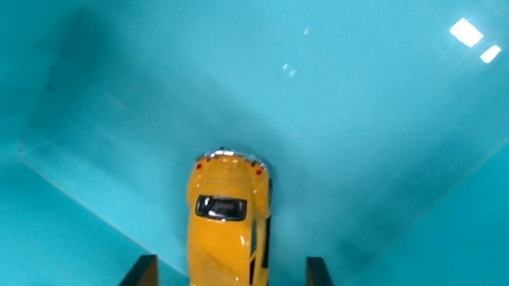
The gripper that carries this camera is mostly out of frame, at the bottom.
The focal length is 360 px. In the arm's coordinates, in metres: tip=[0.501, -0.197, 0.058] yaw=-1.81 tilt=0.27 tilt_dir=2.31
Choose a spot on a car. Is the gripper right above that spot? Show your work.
Car: at (228, 235)
Going straight down, the gripper lands at: (245, 234)
Gap right in the image: about -0.009 m
Gap up in the image: about -0.001 m
Image right, in the arm's axes = (cos(yaw), sin(yaw)) = (cos(-1.81), sin(-1.81)) = (-0.237, -0.972)
Image up, in the arm's axes = (-sin(yaw), cos(yaw)) = (0.972, -0.237)
Move = gap right * image right + gap up * image up = -0.009 * (-0.237, -0.972) + (-0.001) * (0.972, -0.237) = (0.001, 0.009) m
New position = tip + move = (0.501, -0.197) + (0.001, 0.009) = (0.502, -0.188) m
Length of the move = sqrt(0.001^2 + 0.009^2) = 0.009 m
Lined up (within 0.02 m)? 0.009 < 0.02, so yes
